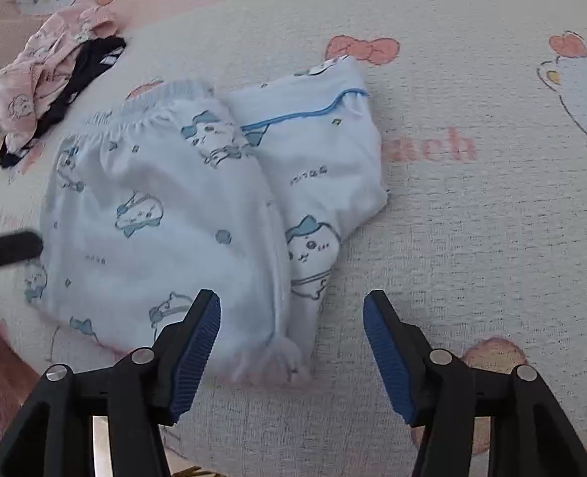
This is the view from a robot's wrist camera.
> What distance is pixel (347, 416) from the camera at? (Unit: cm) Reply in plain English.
12.1 cm or so.
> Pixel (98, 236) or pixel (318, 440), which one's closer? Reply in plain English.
Pixel (318, 440).
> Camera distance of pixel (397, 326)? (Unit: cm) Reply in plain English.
Approximately 9.0 cm.
